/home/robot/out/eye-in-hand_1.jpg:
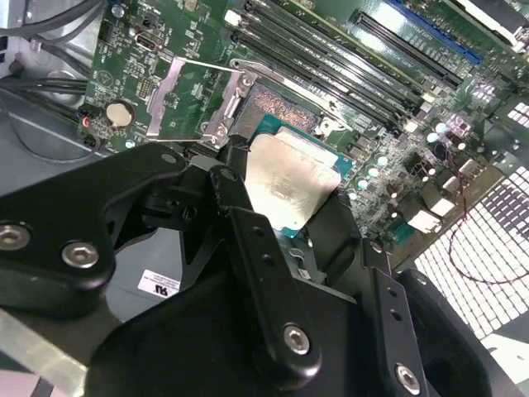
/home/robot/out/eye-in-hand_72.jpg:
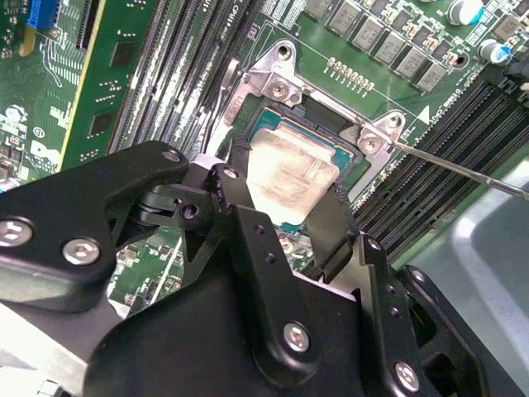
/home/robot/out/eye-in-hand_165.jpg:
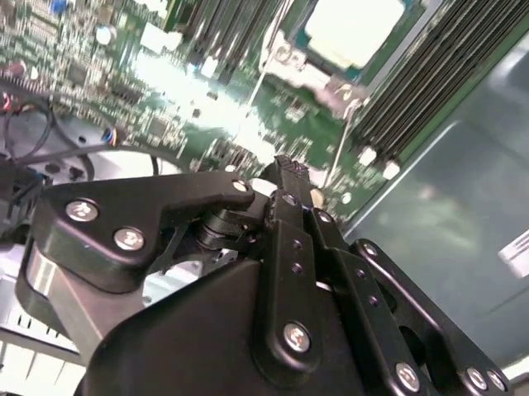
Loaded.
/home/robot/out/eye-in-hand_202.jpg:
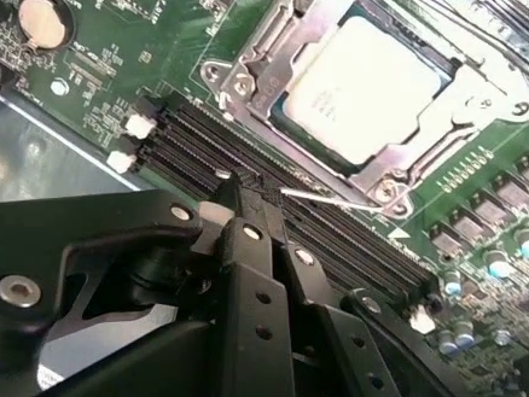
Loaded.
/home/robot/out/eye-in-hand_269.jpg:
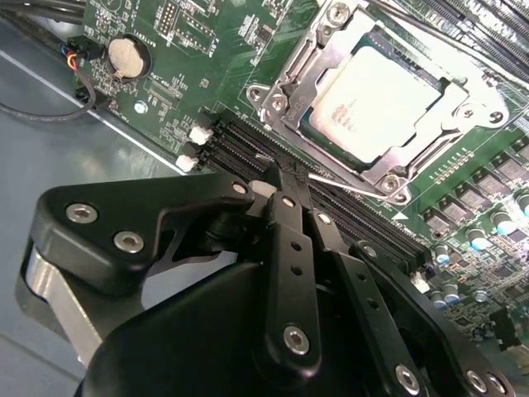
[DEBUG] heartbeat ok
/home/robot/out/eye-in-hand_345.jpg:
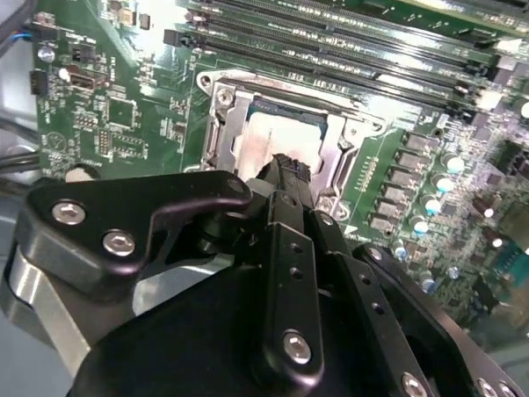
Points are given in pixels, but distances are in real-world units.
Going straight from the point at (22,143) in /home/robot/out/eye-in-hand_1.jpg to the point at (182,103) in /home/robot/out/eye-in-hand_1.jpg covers 123 mm.
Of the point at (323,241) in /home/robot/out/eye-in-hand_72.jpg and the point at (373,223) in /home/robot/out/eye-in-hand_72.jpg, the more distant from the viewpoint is the point at (373,223) in /home/robot/out/eye-in-hand_72.jpg.
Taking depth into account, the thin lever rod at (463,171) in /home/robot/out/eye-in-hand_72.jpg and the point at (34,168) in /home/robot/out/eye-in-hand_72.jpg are 208 mm apart.
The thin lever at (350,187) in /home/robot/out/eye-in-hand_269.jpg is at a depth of 178 mm.
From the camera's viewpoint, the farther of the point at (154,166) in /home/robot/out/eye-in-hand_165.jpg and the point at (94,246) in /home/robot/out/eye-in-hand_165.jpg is the point at (154,166) in /home/robot/out/eye-in-hand_165.jpg.
